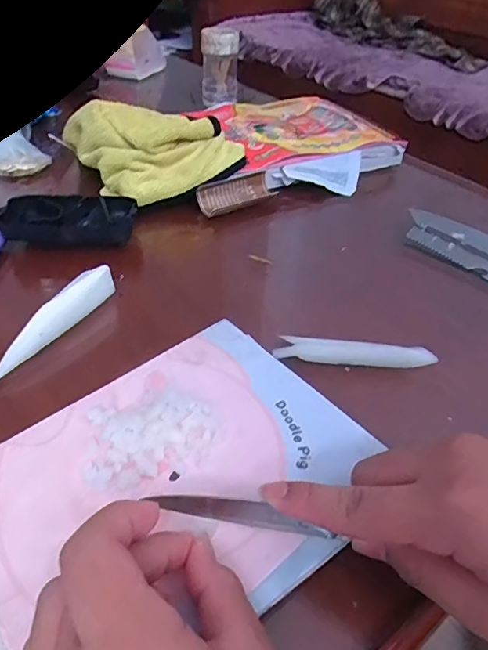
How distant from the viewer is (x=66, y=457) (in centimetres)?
24.7

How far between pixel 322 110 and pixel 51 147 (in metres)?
0.349

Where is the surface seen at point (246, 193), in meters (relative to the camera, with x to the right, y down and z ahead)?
(0.002, -0.136, 0.484)

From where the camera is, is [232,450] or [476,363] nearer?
[232,450]

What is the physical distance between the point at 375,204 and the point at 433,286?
0.428 feet

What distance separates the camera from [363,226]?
0.453 m

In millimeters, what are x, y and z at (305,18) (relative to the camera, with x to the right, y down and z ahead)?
(204, -1010, 1547)

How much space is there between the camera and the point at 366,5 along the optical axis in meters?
1.433

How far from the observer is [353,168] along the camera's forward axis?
513mm

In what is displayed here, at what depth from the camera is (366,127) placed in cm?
55.4

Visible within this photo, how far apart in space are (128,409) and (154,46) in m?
0.712

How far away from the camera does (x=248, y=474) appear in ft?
0.809

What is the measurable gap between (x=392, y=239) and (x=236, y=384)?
0.793 feet

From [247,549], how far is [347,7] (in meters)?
1.699

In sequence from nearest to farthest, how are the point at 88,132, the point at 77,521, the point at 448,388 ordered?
the point at 77,521, the point at 448,388, the point at 88,132

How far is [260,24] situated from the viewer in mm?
1546

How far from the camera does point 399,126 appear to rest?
1036 millimetres

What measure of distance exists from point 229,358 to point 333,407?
0.073 meters

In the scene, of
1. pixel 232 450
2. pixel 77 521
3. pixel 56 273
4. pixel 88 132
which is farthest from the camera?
pixel 88 132

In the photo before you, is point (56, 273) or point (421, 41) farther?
point (421, 41)

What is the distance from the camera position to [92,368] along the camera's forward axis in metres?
0.319

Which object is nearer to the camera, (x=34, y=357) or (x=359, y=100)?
(x=34, y=357)

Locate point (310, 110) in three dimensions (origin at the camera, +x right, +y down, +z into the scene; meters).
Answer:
(0.085, -0.276, 0.602)
